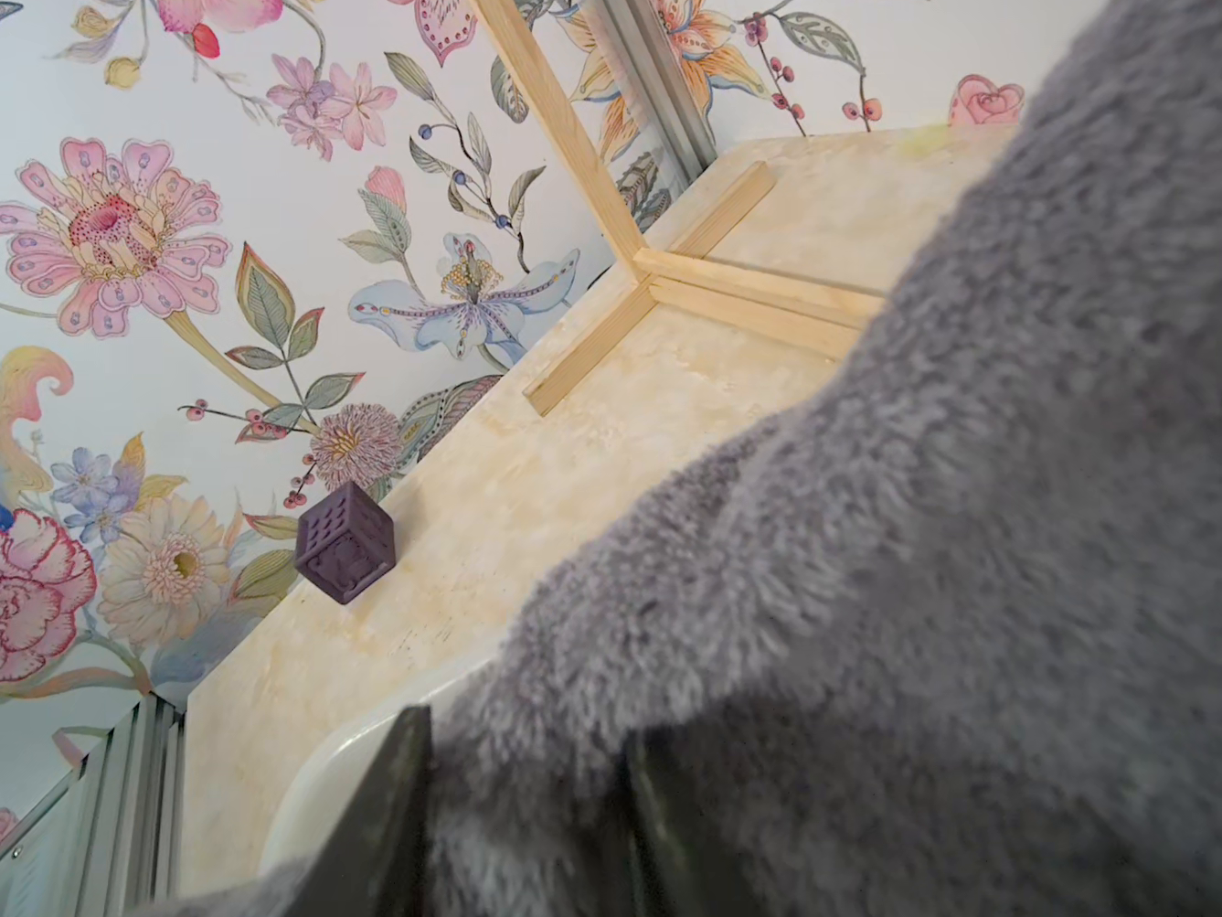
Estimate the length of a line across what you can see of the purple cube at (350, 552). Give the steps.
Physical size ≈ 7.8 cm
Edges: (314, 505), (373, 582)
Apparent size = sqrt((373 - 314)^2 + (582 - 505)^2) = 97 px
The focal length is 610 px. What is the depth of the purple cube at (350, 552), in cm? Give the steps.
Distance = focal length * physical size / apparent size = 610 * 7.8 / 97 = 49.1 cm
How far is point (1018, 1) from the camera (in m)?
0.35
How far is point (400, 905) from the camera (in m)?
0.07
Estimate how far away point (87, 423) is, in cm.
50.2
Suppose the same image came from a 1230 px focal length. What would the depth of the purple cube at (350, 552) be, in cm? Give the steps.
Distance = focal length * physical size / apparent size = 1230 * 7.8 / 97 = 98.9 cm
